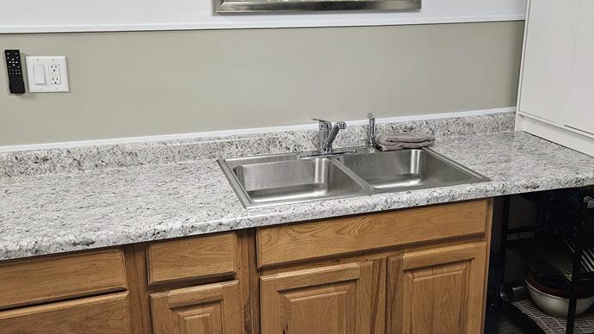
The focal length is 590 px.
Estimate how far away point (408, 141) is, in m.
2.357
